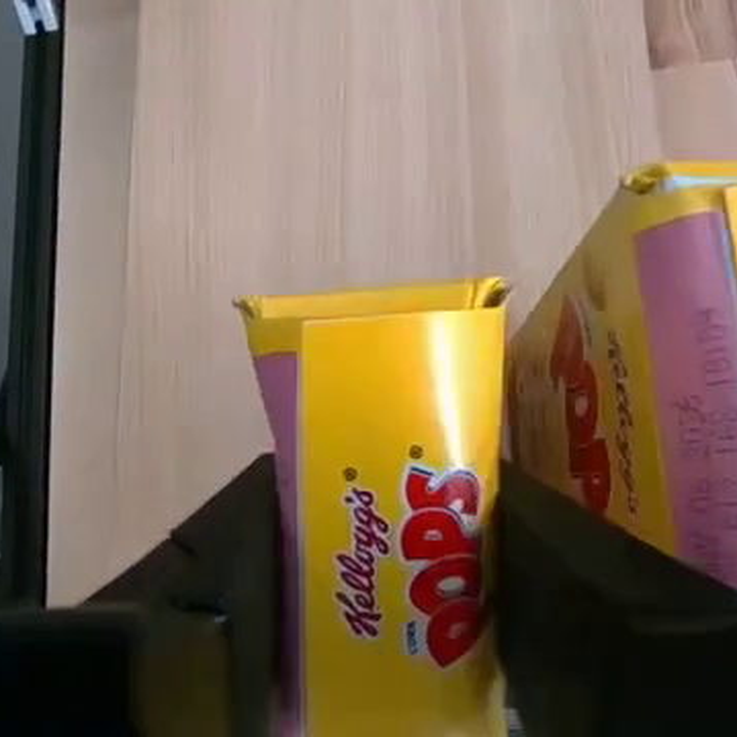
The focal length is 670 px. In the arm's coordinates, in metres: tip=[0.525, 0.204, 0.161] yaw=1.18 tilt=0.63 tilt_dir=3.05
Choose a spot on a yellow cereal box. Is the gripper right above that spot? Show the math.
Yellow cereal box: pixel (400, 492)
Spot straight below the gripper: (389, 484)
Offset right in the picture ~ 0.004 m
Offset up in the picture ~ -0.003 m
Picture right, in the arm's axes = (cos(yaw), sin(yaw)) = (cos(1.18), sin(1.18)) = (0.381, 0.925)
Picture up, in the arm's axes = (-sin(yaw), cos(yaw)) = (-0.925, 0.381)
Move = offset right * picture right + offset up * picture up = 0.004 * (0.381, 0.925) + (-0.003) * (-0.925, 0.381) = (0.004, 0.003) m
Target = tip + move = (0.525, 0.204) + (0.004, 0.003) = (0.529, 0.207) m
Distance to move = sqrt(0.004**2 + 0.003**2) = 0.005 m
Lined up (within 0.02 m)? 0.005 < 0.02, so yes
